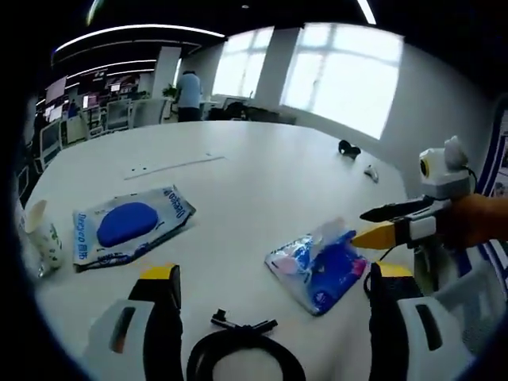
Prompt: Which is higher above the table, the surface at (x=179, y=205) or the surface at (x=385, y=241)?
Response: surface at (x=385, y=241)

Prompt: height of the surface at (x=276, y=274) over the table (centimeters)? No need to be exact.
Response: 0

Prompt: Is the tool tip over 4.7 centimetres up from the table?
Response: yes

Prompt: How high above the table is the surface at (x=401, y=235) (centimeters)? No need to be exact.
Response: 12

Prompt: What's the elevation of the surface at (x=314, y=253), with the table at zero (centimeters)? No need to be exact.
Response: 5

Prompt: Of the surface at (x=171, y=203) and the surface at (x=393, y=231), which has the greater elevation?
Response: surface at (x=393, y=231)

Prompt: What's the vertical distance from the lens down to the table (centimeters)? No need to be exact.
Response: 18

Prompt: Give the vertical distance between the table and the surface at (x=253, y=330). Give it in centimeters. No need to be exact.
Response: 2

